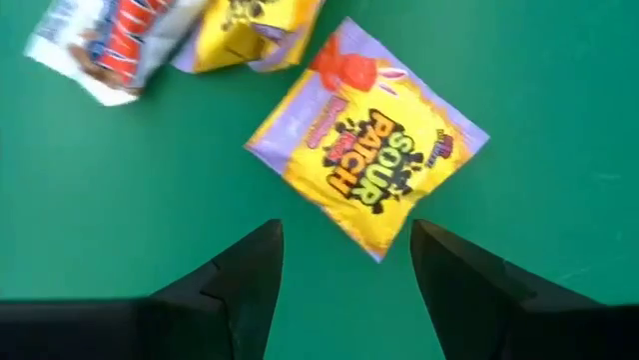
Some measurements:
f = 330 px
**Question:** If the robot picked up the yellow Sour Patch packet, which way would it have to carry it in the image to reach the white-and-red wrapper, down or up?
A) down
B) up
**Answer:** B

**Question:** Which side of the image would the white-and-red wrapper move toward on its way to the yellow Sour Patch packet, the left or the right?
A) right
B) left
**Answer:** A

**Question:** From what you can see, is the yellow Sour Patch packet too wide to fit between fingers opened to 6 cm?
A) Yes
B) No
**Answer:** A

